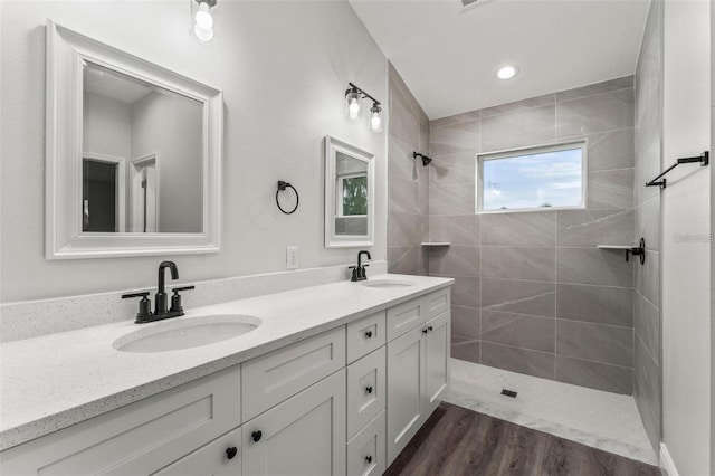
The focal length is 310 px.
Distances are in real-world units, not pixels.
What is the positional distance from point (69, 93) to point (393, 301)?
4.49 ft

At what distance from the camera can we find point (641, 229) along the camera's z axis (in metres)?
2.06

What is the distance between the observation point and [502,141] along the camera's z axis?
2840 millimetres

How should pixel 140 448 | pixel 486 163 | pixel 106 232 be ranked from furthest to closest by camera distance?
pixel 486 163, pixel 106 232, pixel 140 448

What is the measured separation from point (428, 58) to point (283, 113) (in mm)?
1476

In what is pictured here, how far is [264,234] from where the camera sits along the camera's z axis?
5.05 ft

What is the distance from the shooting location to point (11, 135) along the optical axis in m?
0.85

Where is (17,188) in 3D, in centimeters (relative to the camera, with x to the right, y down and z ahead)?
(-93, -14, 86)

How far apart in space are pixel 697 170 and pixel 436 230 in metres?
2.09

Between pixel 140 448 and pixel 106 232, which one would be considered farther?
pixel 106 232

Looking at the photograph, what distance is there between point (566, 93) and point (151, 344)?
3.21m

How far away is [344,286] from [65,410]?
4.56 feet

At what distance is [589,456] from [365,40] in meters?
2.95

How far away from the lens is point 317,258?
188cm

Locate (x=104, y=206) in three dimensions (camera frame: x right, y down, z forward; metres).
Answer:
(-0.82, -0.10, 1.02)

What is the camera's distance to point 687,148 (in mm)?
1226

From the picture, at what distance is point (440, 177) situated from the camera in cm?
314

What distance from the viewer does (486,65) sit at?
243 cm

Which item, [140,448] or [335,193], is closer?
[140,448]

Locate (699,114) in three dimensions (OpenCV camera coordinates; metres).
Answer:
(1.21, -0.44, 1.11)

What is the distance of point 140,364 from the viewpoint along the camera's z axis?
70cm

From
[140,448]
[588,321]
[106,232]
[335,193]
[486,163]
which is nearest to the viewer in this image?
[140,448]
